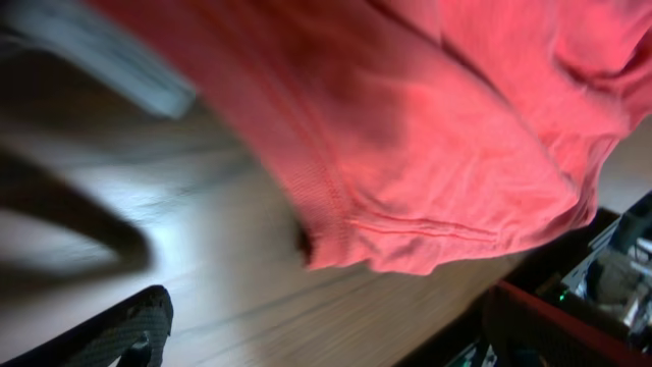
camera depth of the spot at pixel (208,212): 108 millimeters
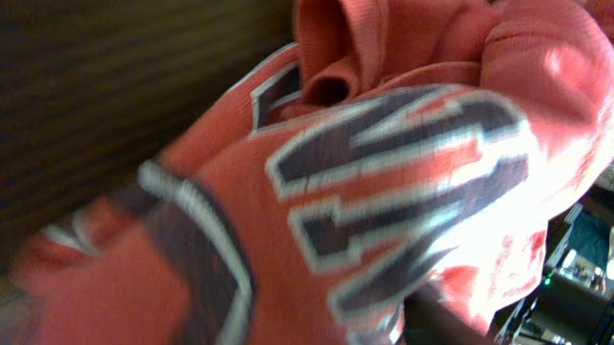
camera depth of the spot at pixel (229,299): 65 millimeters
